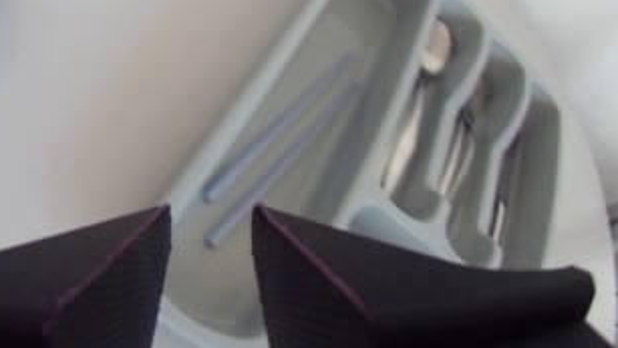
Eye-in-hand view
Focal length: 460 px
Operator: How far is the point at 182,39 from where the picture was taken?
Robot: 28.9 cm
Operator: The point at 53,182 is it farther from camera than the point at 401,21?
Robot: nope
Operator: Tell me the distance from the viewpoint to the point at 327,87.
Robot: 34.2 cm
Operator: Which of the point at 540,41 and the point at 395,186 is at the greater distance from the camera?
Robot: the point at 540,41
